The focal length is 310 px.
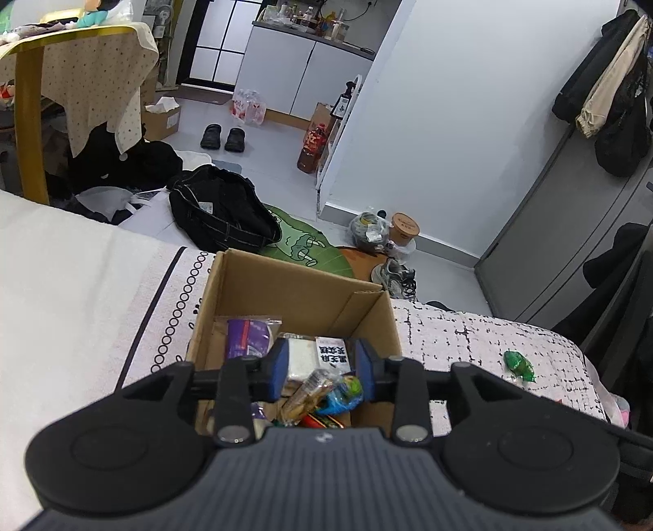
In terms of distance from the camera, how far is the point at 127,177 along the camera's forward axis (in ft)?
3.165

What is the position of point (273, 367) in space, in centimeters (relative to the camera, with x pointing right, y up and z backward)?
(-1.8, -3.3, -10.3)

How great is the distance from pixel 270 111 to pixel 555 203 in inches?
79.71

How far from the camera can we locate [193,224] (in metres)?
0.818

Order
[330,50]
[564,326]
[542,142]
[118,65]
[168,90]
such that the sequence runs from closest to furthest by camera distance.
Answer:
[118,65] < [564,326] < [542,142] < [330,50] < [168,90]

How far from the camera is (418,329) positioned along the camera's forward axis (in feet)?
1.283

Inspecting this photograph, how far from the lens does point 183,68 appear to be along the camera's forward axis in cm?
218.0

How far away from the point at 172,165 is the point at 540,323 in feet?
5.600

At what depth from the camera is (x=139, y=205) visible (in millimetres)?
857

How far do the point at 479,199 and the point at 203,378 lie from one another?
150.6 cm

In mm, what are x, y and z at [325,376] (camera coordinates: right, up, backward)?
(2, -86, -241)

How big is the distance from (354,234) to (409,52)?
79.6 cm

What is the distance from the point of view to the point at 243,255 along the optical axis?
25.0 cm

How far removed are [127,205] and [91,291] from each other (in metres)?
0.764

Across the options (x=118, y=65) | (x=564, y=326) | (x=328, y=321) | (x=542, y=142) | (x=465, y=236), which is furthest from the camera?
(x=465, y=236)

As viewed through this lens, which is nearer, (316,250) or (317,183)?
(316,250)

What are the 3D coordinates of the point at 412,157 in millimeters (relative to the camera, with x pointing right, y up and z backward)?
(383, 497, -1214)

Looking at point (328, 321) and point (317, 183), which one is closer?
point (328, 321)

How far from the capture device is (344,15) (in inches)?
74.81

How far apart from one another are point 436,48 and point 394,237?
0.831 m

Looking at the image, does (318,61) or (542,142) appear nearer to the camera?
(542,142)

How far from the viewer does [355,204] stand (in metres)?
1.387

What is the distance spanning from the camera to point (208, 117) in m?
1.875
